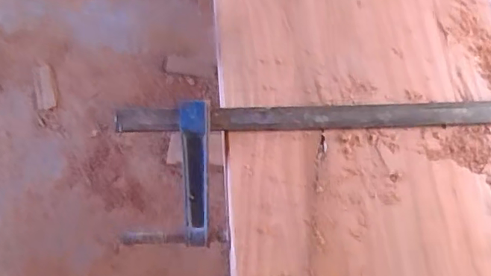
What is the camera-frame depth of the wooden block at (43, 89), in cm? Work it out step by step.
Opposite edges: (42, 62), (48, 110)
Actual size across the line of sight ≈ 16.3 cm
Size in the image = √((48 − 42)² + (110 − 62)²) = 48 px
Focal length ≈ 500 px
Depth = focal length × actual size ÷ size in the image = 500 × 16.3 ÷ 48 = 169.8 cm
